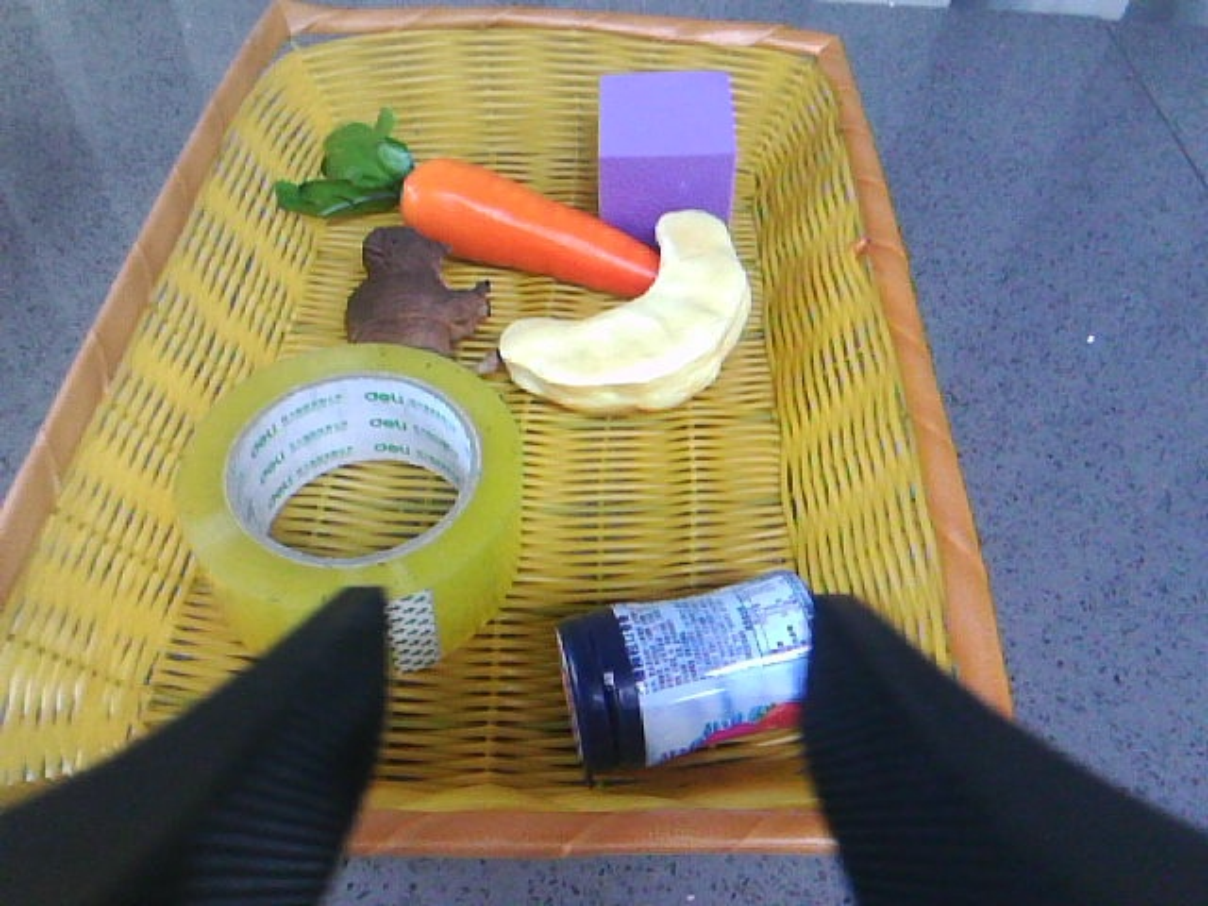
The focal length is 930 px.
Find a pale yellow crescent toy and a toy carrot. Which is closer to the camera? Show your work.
Pale yellow crescent toy: at (642, 327), depth ~ 36.5 cm
Toy carrot: at (520, 221), depth ~ 40.6 cm
Compare the depths: 36.5 < 40.6
Closer: pale yellow crescent toy
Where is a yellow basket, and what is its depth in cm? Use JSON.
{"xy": [888, 397], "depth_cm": 32.8}
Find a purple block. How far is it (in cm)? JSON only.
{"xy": [665, 142], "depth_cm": 39.6}
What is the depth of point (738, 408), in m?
0.384
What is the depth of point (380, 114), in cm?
44.2
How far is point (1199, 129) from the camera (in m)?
0.538
